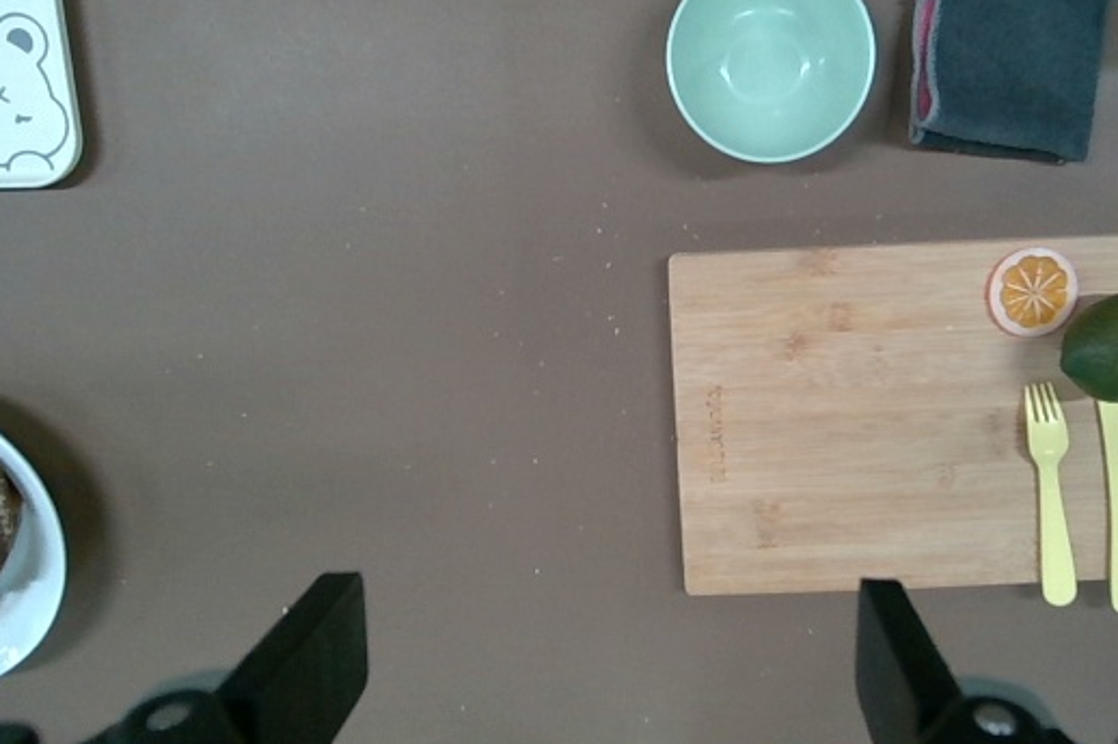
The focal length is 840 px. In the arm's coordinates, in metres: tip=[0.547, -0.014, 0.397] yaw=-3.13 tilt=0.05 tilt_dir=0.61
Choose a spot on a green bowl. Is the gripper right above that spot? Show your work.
Green bowl: pixel (771, 37)
Spot straight below the gripper: (674, 302)
Error right in the picture ~ 0.062 m
Error up in the picture ~ 0.166 m
Picture right, in the arm's axes = (cos(yaw), sin(yaw)) = (cos(-3.13), sin(-3.13)) = (-1.000, -0.012)
Picture up, in the arm's axes = (-sin(yaw), cos(yaw)) = (0.012, -1.000)
Move = error right * picture right + error up * picture up = 0.062 * (-1.000, -0.012) + 0.166 * (0.012, -1.000) = (-0.060, -0.167) m
Target = tip + move = (0.547, -0.014) + (-0.060, -0.167) = (0.487, -0.181) m
Length of the move = sqrt((-0.060)**2 + (-0.167)**2) = 0.177 m
Lined up (within 0.02 m)? 0.177 >= 0.02, so no
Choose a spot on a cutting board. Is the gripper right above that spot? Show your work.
Cutting board: pixel (849, 378)
Spot straight below the gripper: (674, 302)
Error right in the picture ~ 0.115 m
Error up in the picture ~ -0.050 m
Picture right, in the arm's axes = (cos(yaw), sin(yaw)) = (cos(-3.13), sin(-3.13)) = (-1.000, -0.012)
Picture up, in the arm's axes = (-sin(yaw), cos(yaw)) = (0.012, -1.000)
Move = error right * picture right + error up * picture up = 0.115 * (-1.000, -0.012) + (-0.050) * (0.012, -1.000) = (-0.116, 0.049) m
Target = tip + move = (0.547, -0.014) + (-0.116, 0.049) = (0.431, 0.035) m
Length of the move = sqrt((-0.116)**2 + 0.049**2) = 0.126 m
Lined up (within 0.02 m)? 0.126 >= 0.02, so no
